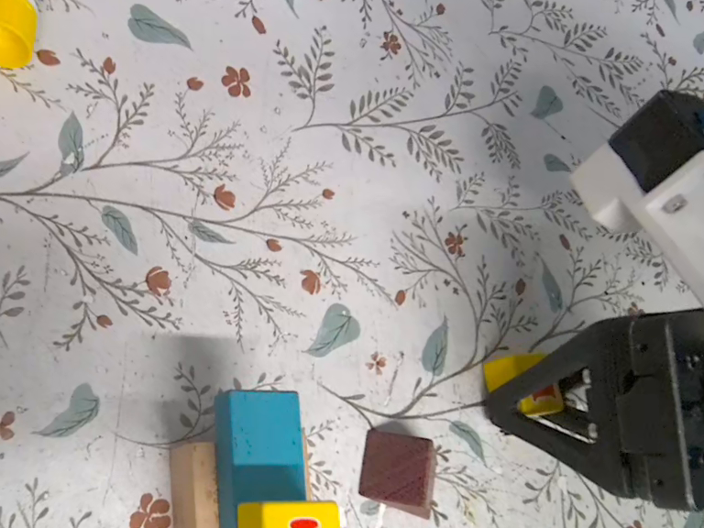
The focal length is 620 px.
> How far does the small tower seen at (261,475) lie from the point of view of this shot? Give it in centimeters.
Approximately 21.3 centimeters.
> Point (262,246) is it farther from camera than point (177,383)?
Yes.
> When you look at this picture and think about how far things are from the camera, which would you say is nearer, point (599,433) or point (447,323)?
Point (599,433).
> From where this photo was taken, how far away is point (481,378)? Give it in centimeters.
Approximately 34.8 centimeters.
> How far apart are the small tower seen at (261,475) and point (177,383) in real space, point to point? Give it in centimeters.
Approximately 6.1 centimeters.
